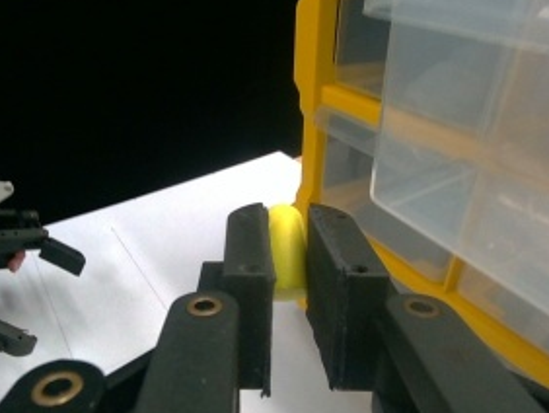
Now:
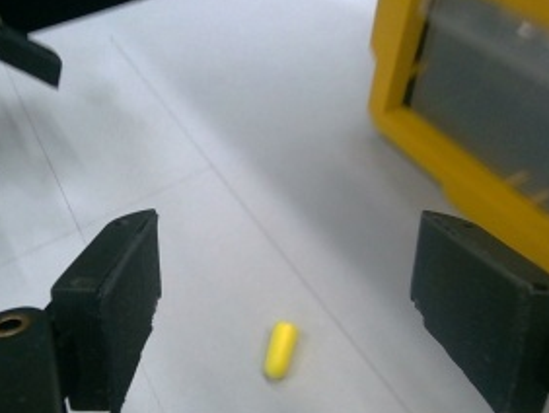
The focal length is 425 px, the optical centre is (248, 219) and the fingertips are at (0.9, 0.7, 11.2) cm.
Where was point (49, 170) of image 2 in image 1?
[63, 334]
